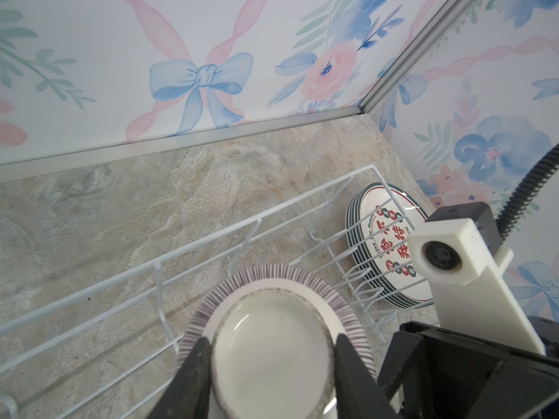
(1) Figure out the depth difference between the spot at (303,232) and the closer spot at (269,388)
1) 49.8cm
2) 28.2cm
3) 16.0cm
Solution: 2) 28.2cm
(2) Compute the depth of the spot at (75,88) in camera coordinates.
1) 22.4cm
2) 13.4cm
Solution: 1) 22.4cm
(3) Is the spot at (101,158) nearer to the camera than the spot at (239,362), or the other way round?
1) the spot at (101,158)
2) the spot at (239,362)
Solution: 2) the spot at (239,362)
(4) which is nearer, the spot at (161,40) or the spot at (328,243)
1) the spot at (161,40)
2) the spot at (328,243)
Solution: 1) the spot at (161,40)
(5) How far is the spot at (269,388) from the spot at (75,88)?
1) 20.4cm
2) 29.7cm
Solution: 2) 29.7cm
